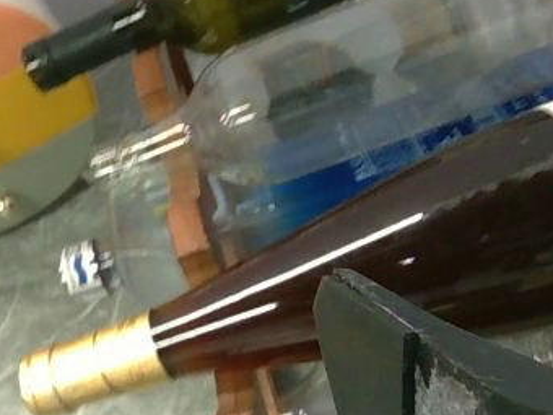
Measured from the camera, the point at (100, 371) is 26.8 centimeters away.
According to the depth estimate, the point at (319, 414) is 47.8 centimeters from the camera.
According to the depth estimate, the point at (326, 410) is 47.9 centimeters from the camera.
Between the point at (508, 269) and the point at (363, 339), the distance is 13.8 centimeters.
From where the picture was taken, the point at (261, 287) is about 26.7 centimeters away.
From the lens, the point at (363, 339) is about 12.4 centimeters away.
